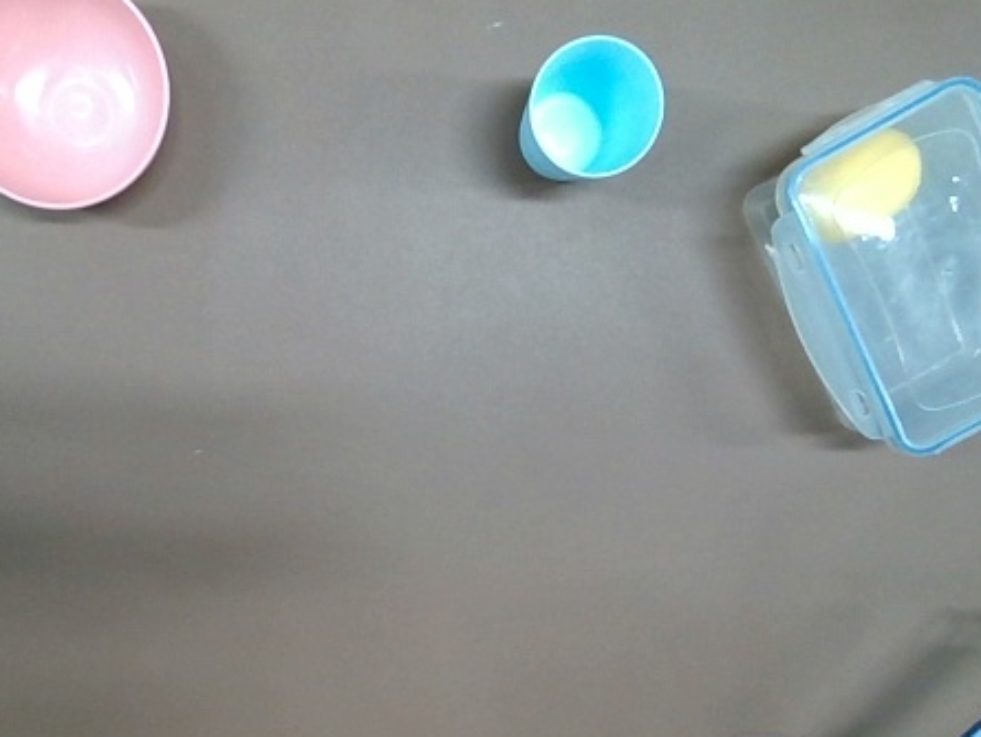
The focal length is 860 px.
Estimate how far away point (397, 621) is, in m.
0.612
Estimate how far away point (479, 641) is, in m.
0.618
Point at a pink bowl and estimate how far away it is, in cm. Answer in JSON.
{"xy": [51, 67], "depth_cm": 51.9}
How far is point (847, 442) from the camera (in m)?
0.599
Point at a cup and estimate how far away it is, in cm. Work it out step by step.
Pixel: (596, 107)
Endpoints: (591, 36), (591, 177)
Span in the image = 177 - 36 = 141 px
Real span ≈ 8.3 cm
Depth = focal length × real span / span in the image = 860 × 8.3 / 141 = 50.6 cm
